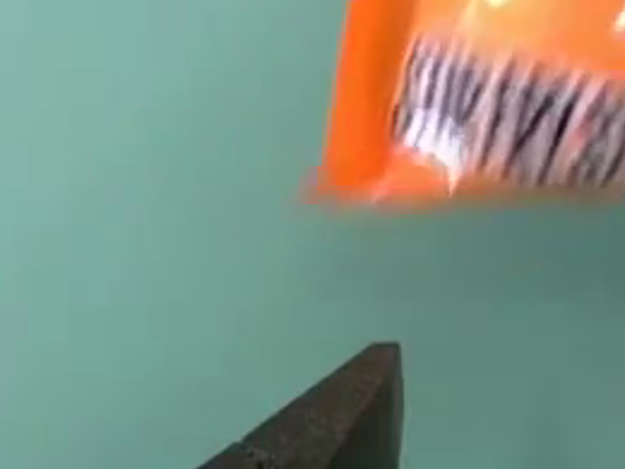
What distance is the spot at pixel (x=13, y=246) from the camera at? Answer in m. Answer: Maybe 0.19m.
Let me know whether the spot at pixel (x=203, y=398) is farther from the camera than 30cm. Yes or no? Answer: no
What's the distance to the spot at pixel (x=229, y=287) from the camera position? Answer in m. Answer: 0.17m from the camera.
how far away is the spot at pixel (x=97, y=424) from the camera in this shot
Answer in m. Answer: It's roughly 0.17m from the lens.
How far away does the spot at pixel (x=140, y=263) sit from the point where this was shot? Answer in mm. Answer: It's roughly 178mm from the lens.
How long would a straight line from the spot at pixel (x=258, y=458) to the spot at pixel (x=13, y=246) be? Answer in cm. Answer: About 13cm.
